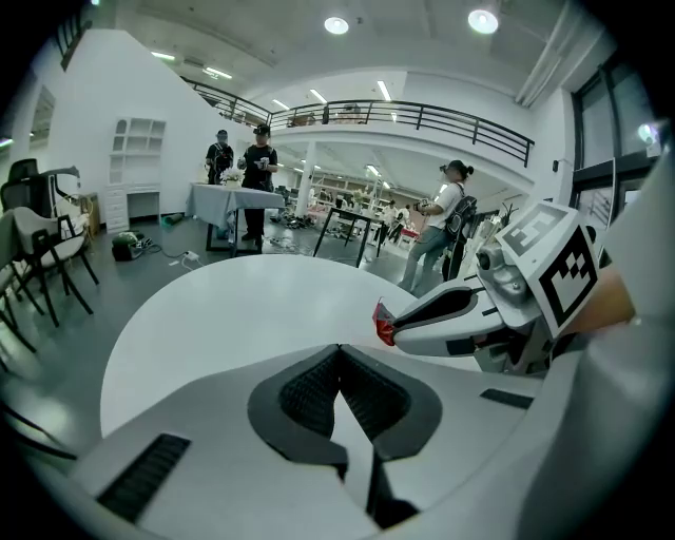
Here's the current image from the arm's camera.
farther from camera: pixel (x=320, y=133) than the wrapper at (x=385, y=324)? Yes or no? Yes
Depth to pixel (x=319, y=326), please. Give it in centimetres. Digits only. 22.0
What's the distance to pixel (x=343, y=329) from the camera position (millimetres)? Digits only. 224
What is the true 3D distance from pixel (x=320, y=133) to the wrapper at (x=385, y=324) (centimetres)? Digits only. 540.1
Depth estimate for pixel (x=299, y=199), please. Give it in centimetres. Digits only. 466.0
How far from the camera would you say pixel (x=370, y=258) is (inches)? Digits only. 118.5
